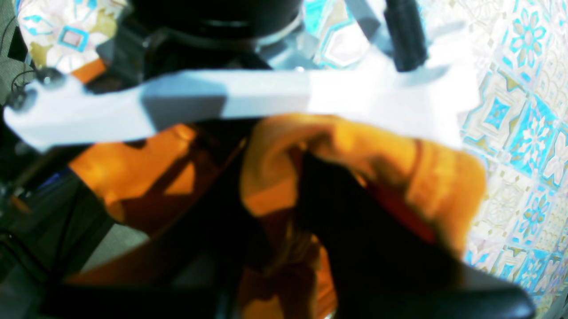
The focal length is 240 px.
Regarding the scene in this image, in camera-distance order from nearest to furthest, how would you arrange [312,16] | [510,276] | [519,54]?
1. [312,16]
2. [519,54]
3. [510,276]

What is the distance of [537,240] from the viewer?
1.129ft

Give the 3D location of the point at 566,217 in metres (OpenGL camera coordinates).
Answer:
(0.422, -0.085, -0.355)

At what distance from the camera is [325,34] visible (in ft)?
0.588

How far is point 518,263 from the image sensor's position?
343 millimetres

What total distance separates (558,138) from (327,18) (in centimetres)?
34.6

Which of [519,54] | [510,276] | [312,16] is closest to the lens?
[312,16]

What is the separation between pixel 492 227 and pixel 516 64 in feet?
0.628

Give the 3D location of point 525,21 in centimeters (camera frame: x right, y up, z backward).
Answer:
(23.6, 13.6, -23.2)

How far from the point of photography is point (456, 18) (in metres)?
0.207

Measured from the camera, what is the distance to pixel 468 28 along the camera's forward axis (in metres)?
0.213

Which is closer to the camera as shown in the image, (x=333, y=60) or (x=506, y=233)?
(x=333, y=60)

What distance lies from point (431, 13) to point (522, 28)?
118 millimetres

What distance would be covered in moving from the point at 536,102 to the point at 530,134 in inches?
1.46

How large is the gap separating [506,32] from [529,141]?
0.452 feet

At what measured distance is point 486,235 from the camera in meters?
0.303

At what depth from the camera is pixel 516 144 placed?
276 millimetres

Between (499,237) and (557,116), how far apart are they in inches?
6.40

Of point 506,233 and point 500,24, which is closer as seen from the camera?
point 500,24

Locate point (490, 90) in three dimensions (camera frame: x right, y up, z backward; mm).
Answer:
(208, 71, -241)

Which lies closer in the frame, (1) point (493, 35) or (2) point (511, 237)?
(1) point (493, 35)

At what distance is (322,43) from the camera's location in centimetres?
18.0

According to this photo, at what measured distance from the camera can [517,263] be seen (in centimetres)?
34.1
